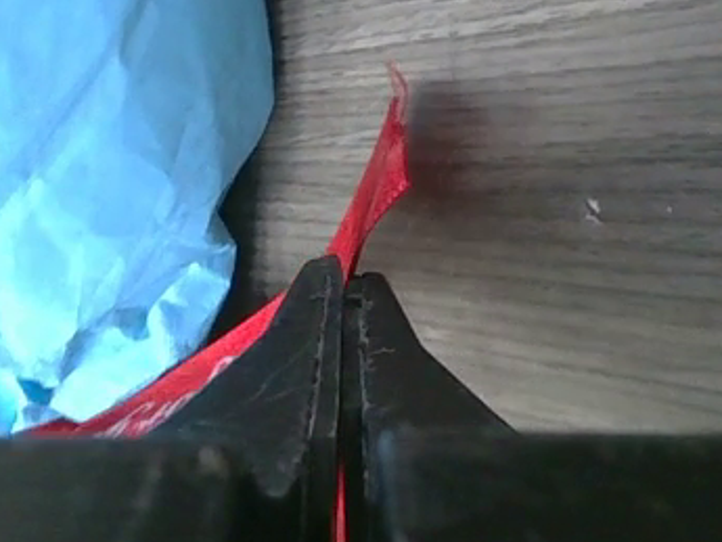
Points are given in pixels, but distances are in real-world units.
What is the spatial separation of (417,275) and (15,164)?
70 millimetres

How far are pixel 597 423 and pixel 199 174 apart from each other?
0.257 ft

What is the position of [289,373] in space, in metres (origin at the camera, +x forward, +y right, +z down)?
(0.099, -0.008, 0.011)

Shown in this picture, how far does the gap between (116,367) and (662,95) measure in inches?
4.78

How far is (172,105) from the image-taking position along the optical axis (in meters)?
0.147

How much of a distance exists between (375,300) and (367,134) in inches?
1.67

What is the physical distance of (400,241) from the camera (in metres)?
0.163

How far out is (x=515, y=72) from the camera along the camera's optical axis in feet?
0.435

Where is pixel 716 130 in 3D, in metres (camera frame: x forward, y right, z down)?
(0.114, 0.045, -0.018)

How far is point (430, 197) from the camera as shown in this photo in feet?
0.505

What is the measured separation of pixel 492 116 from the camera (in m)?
0.138

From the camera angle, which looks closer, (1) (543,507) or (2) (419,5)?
(1) (543,507)

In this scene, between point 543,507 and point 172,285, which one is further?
point 172,285

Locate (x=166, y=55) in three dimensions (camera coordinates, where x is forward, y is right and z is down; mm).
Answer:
(141, -31, -34)

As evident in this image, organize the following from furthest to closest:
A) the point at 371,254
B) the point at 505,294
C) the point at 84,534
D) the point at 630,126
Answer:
the point at 371,254 > the point at 505,294 > the point at 630,126 > the point at 84,534

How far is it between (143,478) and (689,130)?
100 mm

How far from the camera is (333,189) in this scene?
0.172 meters

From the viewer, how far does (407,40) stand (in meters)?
0.146

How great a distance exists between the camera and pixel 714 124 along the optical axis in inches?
4.48

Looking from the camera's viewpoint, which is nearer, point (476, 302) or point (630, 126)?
point (630, 126)

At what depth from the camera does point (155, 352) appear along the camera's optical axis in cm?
18.9

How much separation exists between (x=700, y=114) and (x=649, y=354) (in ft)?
0.122

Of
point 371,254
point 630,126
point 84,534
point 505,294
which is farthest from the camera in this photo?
point 371,254
